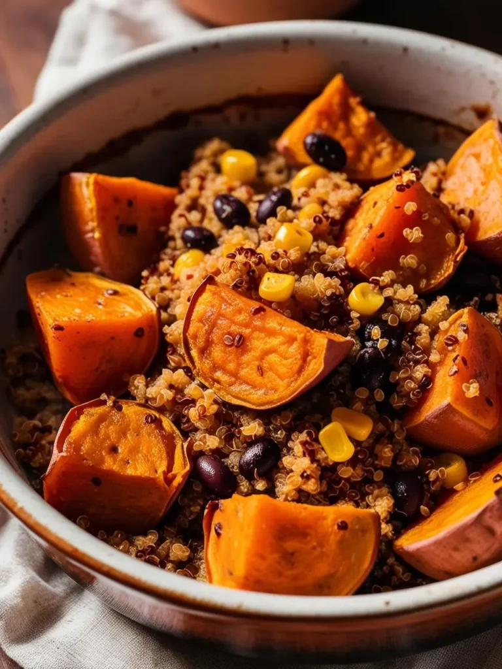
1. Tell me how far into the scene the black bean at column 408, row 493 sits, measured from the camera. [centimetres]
The depth is 31.5 cm.
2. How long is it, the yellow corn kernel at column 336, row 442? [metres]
It's 0.011 m long.
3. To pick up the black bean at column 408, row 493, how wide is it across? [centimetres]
That'd be about 0.8 cm.
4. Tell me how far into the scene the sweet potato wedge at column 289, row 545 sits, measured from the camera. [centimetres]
It's 29.5 cm away.
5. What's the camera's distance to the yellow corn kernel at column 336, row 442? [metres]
Roughly 0.315 m.
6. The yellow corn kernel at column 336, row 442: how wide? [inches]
Somewhere near 0.3 in.
